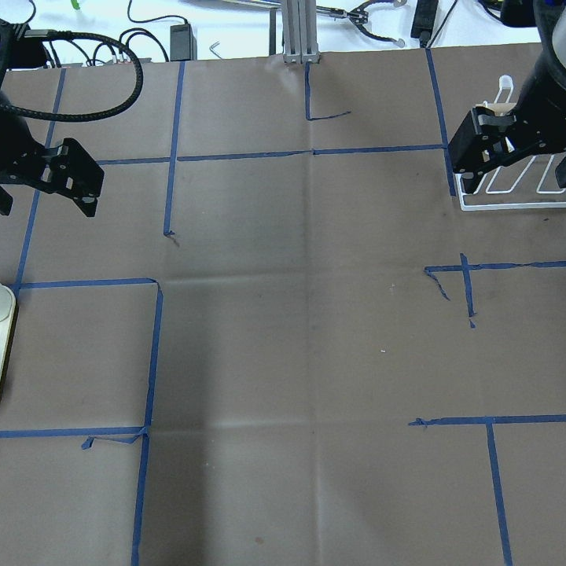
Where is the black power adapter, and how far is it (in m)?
(184, 45), 1.194 m
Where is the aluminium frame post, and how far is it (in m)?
(299, 17), 0.975 m
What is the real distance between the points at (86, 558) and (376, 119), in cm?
83.4
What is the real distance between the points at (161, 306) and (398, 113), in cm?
54.6
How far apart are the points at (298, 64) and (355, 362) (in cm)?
59.6
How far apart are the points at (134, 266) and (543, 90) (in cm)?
69.1
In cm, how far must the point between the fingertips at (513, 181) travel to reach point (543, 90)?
15.4
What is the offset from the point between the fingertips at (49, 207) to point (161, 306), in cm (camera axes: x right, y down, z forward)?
4.2, 11.8, 30.1
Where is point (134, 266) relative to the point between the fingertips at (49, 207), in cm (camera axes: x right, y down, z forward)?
-1.1, 5.2, 33.4
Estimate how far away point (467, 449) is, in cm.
76.4
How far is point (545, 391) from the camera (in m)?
0.790
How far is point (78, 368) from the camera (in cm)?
83.9
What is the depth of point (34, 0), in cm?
130.0
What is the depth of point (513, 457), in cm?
75.1
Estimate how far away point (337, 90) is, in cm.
103.9
